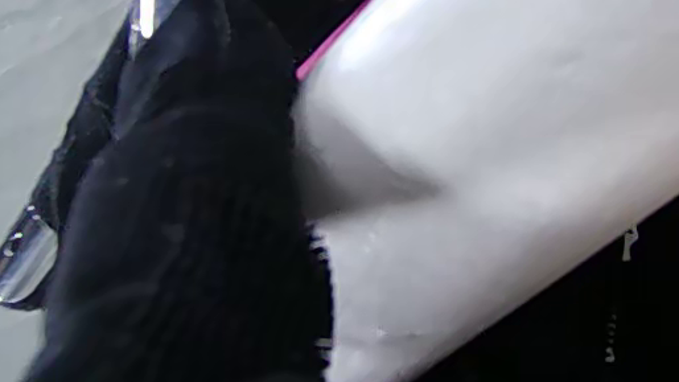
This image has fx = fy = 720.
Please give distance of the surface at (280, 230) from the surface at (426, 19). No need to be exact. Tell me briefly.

Roughly 3 centimeters.

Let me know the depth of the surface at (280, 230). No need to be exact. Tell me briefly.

8 centimeters or so.

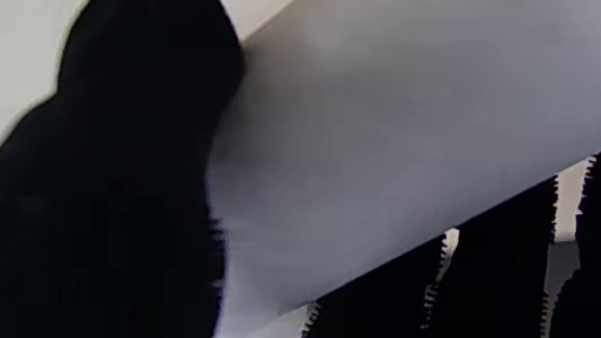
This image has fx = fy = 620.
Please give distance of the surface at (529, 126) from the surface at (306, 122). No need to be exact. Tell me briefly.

Roughly 3 centimeters.

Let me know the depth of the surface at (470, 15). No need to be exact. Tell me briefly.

8 centimeters or so.

